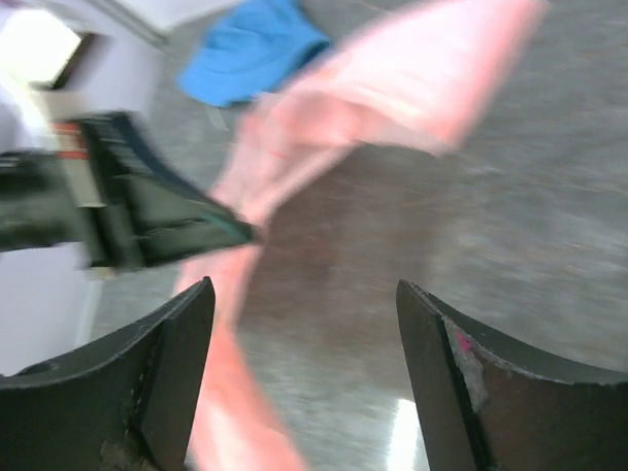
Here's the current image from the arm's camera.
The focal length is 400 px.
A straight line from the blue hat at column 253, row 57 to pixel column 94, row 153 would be 417 millimeters long.
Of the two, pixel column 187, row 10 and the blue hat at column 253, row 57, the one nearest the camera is the blue hat at column 253, row 57.
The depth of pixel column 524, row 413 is 62 millimeters.
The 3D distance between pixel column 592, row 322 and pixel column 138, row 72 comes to 875 millimeters.
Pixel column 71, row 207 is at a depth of 234 millimeters.
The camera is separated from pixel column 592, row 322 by 316 millimeters.
